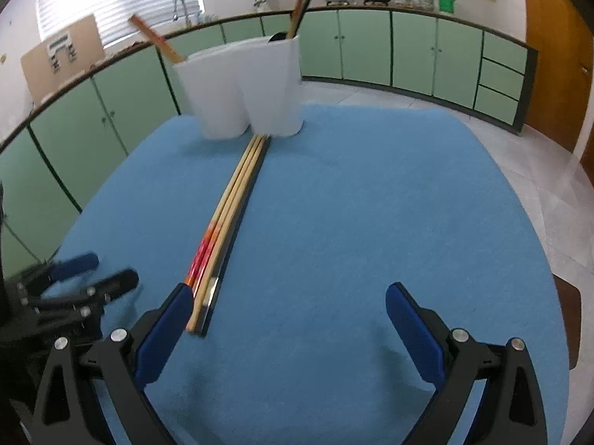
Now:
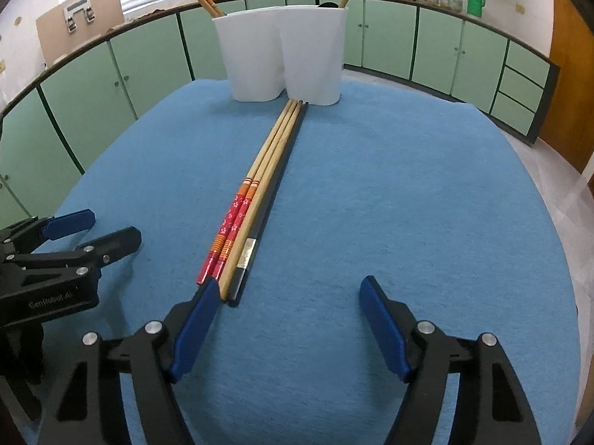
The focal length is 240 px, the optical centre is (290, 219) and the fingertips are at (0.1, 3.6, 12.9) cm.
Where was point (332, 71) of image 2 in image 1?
[290, 103]
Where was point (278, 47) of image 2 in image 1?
[237, 87]
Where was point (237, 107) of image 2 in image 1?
[208, 146]
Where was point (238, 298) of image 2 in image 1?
[204, 330]
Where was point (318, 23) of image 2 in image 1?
[269, 60]
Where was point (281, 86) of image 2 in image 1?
[246, 121]
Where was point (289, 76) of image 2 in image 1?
[251, 113]
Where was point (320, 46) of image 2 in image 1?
[274, 81]
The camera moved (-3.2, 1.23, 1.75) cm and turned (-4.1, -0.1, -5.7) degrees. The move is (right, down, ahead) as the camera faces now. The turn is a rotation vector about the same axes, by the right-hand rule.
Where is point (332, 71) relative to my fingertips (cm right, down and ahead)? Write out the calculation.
Match in image 1: (290, 103)
Lens distortion: too large to triangulate
Depth by eye: about 22.6 cm
Right of the camera: about 4.6 cm
Down from the camera: about -16.5 cm
Offset = (right, down, depth) - fingertips = (4.6, -16.5, 22.6) - (0.1, 3.6, 12.9) = (4.5, -20.1, 9.7) cm
Between the fingers? no
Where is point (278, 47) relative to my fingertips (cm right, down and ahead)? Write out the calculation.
Match in image 1: (237, 87)
Lens distortion: too large to triangulate
Depth by eye: about 21.8 cm
Right of the camera: about -1.4 cm
Down from the camera: about -19.4 cm
Offset = (right, down, depth) - fingertips = (-1.4, -19.4, 21.8) - (0.1, 3.6, 12.9) = (-1.5, -23.0, 8.9) cm
Between the fingers? no
